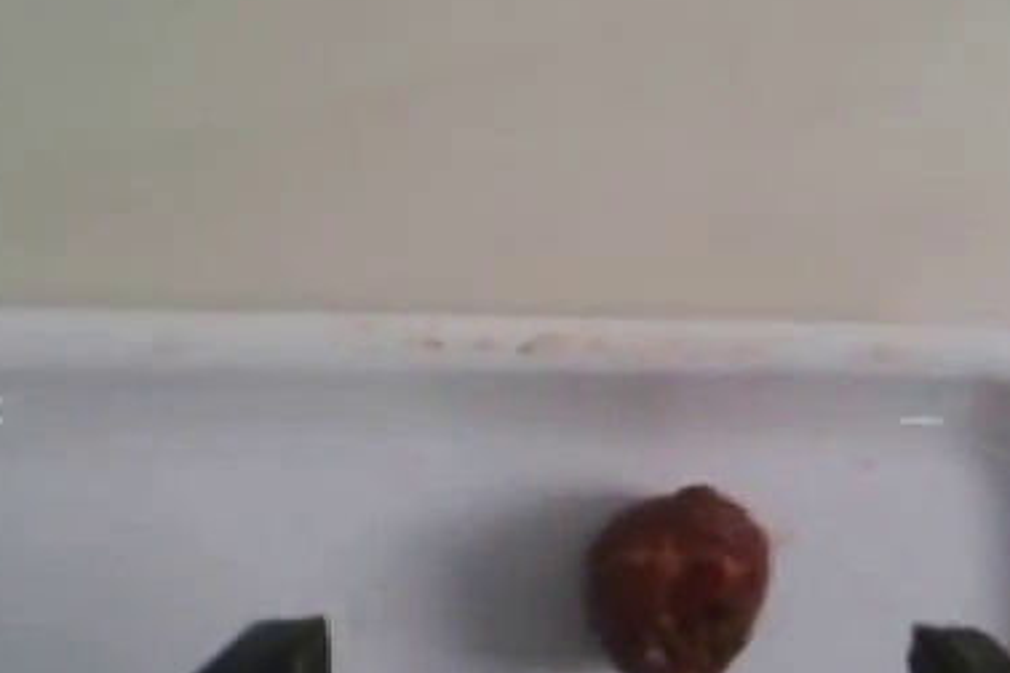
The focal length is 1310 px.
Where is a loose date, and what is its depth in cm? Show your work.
Position in the image: (682, 588)
Endpoints: (608, 655), (750, 513)
Apparent size = √((750 - 608)² + (655 - 513)²) = 201 px
Real size ≈ 2.6 cm
Distance = focal length · real size / apparent size = 1310 · 2.6 / 201 = 16.9 cm
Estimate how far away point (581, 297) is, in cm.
17.8
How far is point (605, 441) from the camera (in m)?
0.179
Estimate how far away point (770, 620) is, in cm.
18.7
